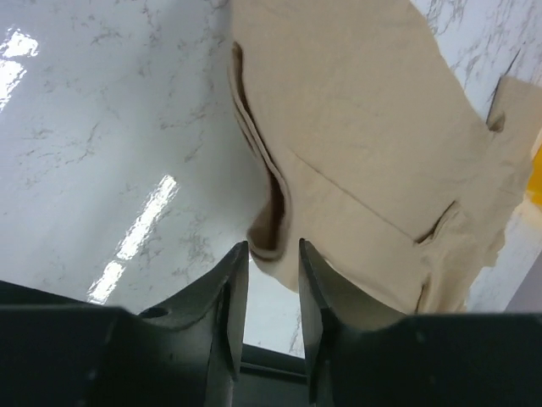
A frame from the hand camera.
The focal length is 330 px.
> Where does the tan cloth at (377, 154) sit, left or right, with respect to the gripper?
right
